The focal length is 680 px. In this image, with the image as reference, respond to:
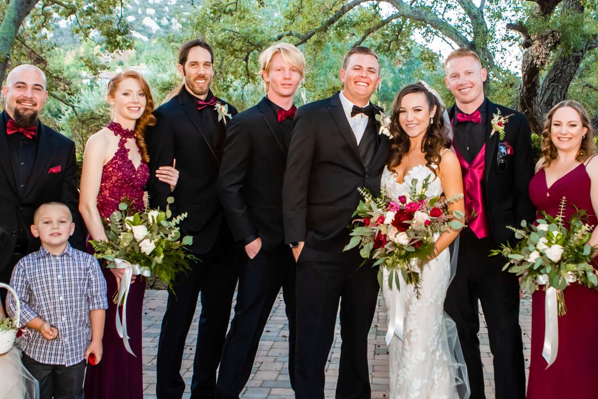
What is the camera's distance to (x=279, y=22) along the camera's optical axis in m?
23.3

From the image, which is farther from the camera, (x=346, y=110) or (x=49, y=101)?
(x=49, y=101)

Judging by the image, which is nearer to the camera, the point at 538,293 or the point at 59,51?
the point at 538,293

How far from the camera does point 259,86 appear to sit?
26.7m

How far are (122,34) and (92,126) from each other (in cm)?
499

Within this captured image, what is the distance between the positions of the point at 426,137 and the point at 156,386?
2.43 m

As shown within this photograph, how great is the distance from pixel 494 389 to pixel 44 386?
2.90 meters

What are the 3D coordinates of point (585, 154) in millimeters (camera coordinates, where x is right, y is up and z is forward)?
(1654, 257, 3829)

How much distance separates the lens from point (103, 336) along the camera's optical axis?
4102mm

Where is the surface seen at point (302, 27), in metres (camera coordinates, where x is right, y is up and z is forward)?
(0.10, 4.50, 18.05)

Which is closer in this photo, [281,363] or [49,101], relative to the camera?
[281,363]

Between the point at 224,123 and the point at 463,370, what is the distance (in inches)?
85.7

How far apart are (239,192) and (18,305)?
138 cm

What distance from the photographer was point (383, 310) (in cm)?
784

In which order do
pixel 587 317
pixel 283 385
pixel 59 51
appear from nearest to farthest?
pixel 587 317, pixel 283 385, pixel 59 51

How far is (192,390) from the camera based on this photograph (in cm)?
476

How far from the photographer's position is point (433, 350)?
386 centimetres

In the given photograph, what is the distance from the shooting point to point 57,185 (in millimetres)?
4213

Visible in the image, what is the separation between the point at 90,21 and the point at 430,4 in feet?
26.1

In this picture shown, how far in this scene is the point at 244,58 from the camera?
656 inches

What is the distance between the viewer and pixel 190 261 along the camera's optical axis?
4.52 metres

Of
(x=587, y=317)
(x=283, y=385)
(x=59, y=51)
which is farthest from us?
(x=59, y=51)

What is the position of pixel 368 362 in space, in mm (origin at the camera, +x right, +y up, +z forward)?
(561, -1315, 5386)
